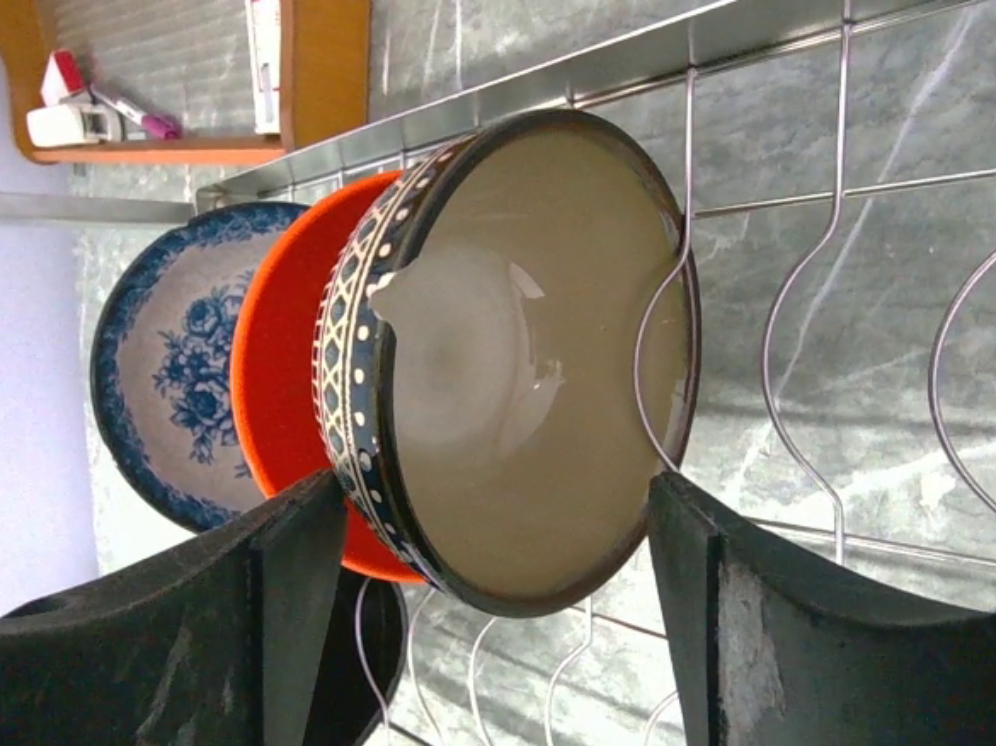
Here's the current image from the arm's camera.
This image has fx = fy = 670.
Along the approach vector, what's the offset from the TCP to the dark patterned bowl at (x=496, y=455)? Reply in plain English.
It's 0.7 centimeters.

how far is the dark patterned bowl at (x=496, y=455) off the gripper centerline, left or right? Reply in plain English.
Probably 0.4 centimeters left.

